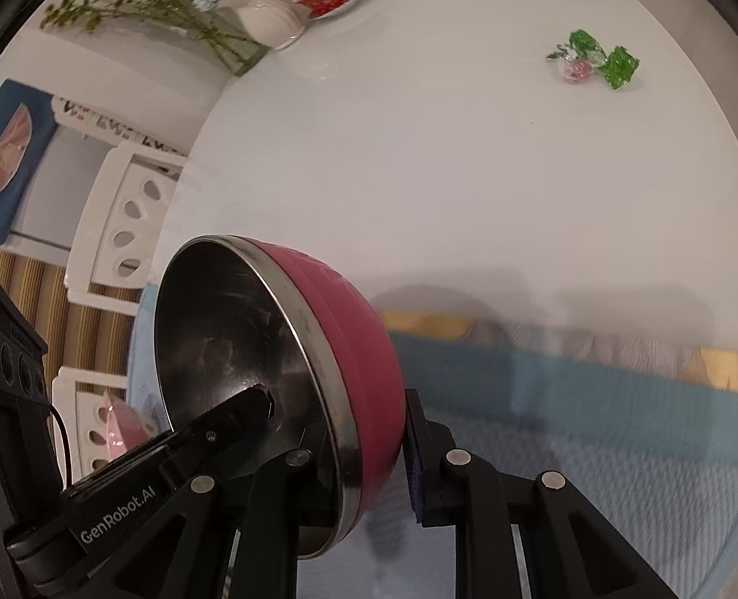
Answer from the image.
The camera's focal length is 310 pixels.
> Does the camera see the white table at (443, 164) from a shorter distance than point (339, 208)?
Yes.
> What is the direct line distance between the blue mat at (594, 416) and the white table at (443, 164)?
Straight-line distance, the blue mat at (594, 416) to the white table at (443, 164): 17.5 cm.
> Of point (465, 318) and the blue mat at (594, 416), which sits deeper in the scene?
Between point (465, 318) and the blue mat at (594, 416), the more distant from the lens is point (465, 318).
> how far away is point (551, 331) from point (580, 282)
The actual distance between point (580, 282) and point (551, 331) is close to 3.0 cm.
